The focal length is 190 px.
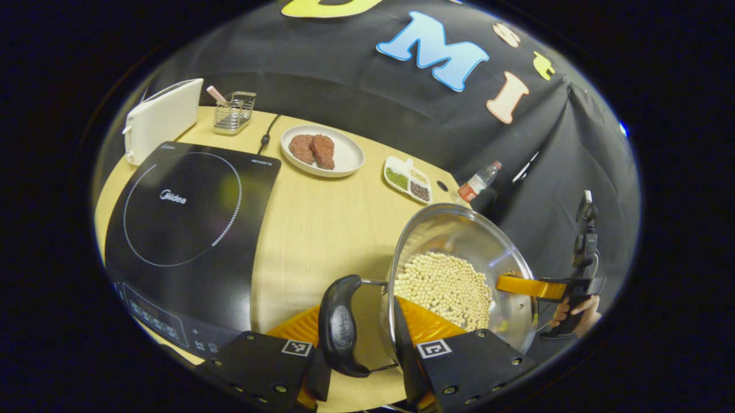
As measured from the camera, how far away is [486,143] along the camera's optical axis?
679 mm

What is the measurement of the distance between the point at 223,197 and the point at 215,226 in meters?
0.053

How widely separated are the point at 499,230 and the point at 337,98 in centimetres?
59.7

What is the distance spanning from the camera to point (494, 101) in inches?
19.14

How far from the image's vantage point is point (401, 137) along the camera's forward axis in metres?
0.642

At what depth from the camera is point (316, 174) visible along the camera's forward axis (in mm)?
353

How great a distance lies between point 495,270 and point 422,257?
154 mm

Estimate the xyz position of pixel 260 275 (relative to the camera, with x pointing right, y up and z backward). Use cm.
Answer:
(-14.2, -9.6, -20.1)

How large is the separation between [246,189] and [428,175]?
0.608 meters

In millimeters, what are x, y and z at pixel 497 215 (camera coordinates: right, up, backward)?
(690, -28, -797)

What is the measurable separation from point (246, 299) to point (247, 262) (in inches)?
1.91

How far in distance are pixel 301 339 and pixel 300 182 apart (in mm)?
324

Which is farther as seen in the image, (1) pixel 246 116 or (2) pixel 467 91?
(2) pixel 467 91

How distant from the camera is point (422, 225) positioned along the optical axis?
0.210 metres

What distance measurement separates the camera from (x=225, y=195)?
0.199 meters

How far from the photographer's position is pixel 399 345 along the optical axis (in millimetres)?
71

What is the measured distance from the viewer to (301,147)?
15.38 inches

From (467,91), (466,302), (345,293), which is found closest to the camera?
(345,293)

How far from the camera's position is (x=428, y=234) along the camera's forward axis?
0.745ft

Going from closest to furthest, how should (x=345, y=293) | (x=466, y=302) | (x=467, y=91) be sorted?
1. (x=345, y=293)
2. (x=466, y=302)
3. (x=467, y=91)

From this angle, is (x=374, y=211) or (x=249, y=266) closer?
(x=249, y=266)

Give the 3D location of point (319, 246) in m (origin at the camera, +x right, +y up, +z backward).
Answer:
(-0.075, -0.062, -0.276)

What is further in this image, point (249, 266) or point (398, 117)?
point (398, 117)
